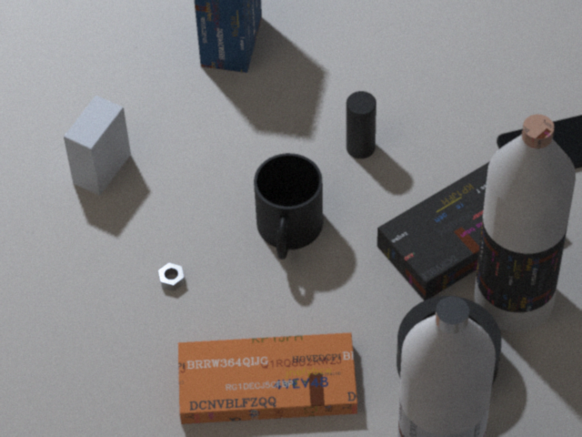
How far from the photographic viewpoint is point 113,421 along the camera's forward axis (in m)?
1.97

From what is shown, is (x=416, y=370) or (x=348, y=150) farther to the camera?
(x=348, y=150)

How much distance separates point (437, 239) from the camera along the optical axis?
204.7 cm

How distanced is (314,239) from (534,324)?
26.7cm

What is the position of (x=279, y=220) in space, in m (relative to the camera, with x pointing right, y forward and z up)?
(-0.012, 2.028, -0.002)

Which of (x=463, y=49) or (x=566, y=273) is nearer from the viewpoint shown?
(x=566, y=273)

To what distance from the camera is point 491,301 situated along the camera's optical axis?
1993mm

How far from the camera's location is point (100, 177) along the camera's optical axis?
6.949 ft

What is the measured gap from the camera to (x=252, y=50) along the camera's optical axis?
2249 millimetres

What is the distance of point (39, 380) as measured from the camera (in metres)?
2.00

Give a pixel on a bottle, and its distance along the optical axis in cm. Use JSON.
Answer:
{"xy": [524, 228], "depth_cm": 185.9}

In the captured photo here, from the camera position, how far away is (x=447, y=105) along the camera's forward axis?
220.3cm

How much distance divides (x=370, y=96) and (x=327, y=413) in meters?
0.38

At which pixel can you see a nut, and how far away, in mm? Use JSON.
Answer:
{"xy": [173, 282], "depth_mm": 2053}

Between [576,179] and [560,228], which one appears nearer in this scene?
[560,228]

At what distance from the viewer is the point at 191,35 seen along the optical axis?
89.54 inches

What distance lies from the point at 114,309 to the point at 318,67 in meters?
0.41

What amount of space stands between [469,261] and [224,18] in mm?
411

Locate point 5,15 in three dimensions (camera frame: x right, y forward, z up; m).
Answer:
(-0.355, 2.300, 0.253)
